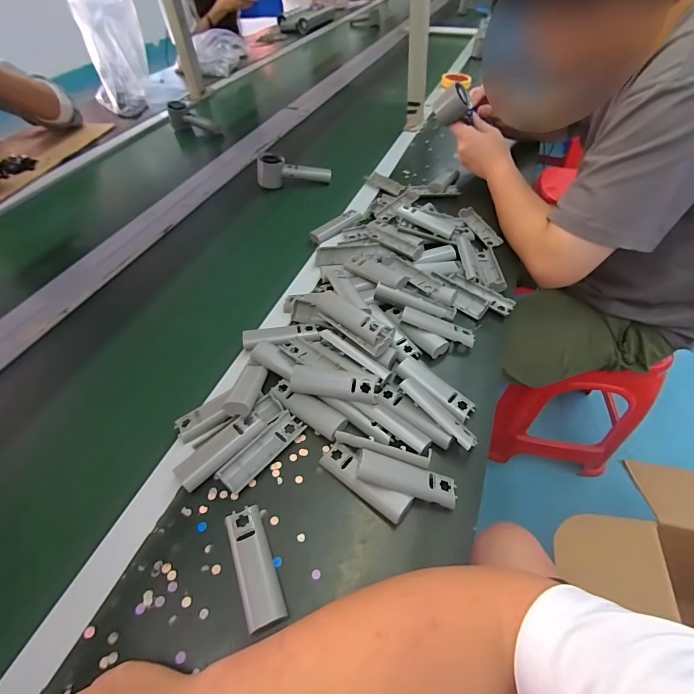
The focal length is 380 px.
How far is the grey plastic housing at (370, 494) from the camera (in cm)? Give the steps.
Edges: (325, 452), (405, 515)
Physical size ~ 10.6 cm
Apparent size = sqrt((405 - 325)**2 + (515 - 452)**2) = 102 px
Distance = focal length * physical size / apparent size = 380 * 10.6 / 102 = 39.5 cm
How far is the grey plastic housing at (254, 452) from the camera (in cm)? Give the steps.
Edges: (224, 486), (297, 420)
Physical size ~ 10.9 cm
Apparent size = sqrt((297 - 224)**2 + (486 - 420)**2) = 98 px
Distance = focal length * physical size / apparent size = 380 * 10.9 / 98 = 42.3 cm
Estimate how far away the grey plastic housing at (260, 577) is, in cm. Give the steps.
Edges: (242, 509), (269, 626)
Physical size ~ 11.2 cm
Apparent size = sqrt((269 - 242)**2 + (626 - 509)**2) = 120 px
Distance = focal length * physical size / apparent size = 380 * 11.2 / 120 = 35.5 cm
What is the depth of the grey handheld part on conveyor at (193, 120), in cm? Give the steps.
Edges: (170, 122), (220, 128)
Physical size ~ 14.5 cm
Apparent size = sqrt((220 - 170)**2 + (128 - 122)**2) = 50 px
Distance = focal length * physical size / apparent size = 380 * 14.5 / 50 = 110.2 cm
